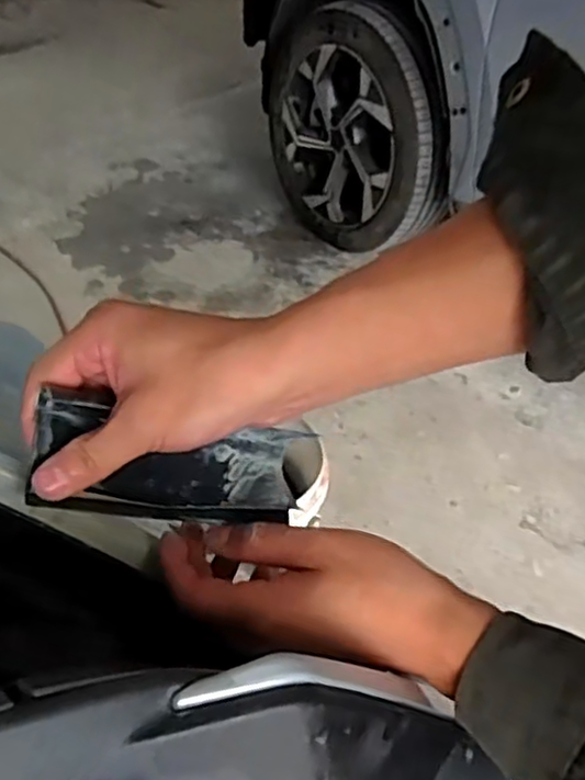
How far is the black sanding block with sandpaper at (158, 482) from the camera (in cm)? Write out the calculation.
Edges: (31, 442), (327, 477)
True size ≈ 14.7 cm
Size in pixels = √((327 − 31)² + (477 − 442)²) = 298 px
Focal length ≈ 740 px
Distance = focal length × true size / size in pixels = 740 × 14.7 / 298 = 36.5 cm
